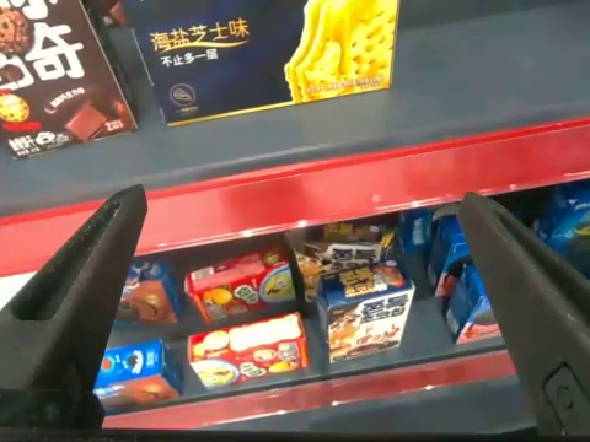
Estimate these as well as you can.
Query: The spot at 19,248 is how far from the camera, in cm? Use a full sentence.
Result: The camera is separated from the spot at 19,248 by 24.6 centimeters.
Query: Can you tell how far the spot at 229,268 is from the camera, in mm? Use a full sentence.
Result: From where the picture was taken, the spot at 229,268 is about 565 millimeters away.
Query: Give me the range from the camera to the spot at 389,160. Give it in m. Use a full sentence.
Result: Relative to the camera, the spot at 389,160 sits at a depth of 0.256 meters.
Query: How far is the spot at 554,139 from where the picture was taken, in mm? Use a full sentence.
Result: From where the picture was taken, the spot at 554,139 is about 264 millimeters away.
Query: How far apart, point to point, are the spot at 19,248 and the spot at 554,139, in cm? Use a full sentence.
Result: The actual distance between the spot at 19,248 and the spot at 554,139 is close to 34.5 centimeters.
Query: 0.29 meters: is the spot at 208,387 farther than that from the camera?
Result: Yep
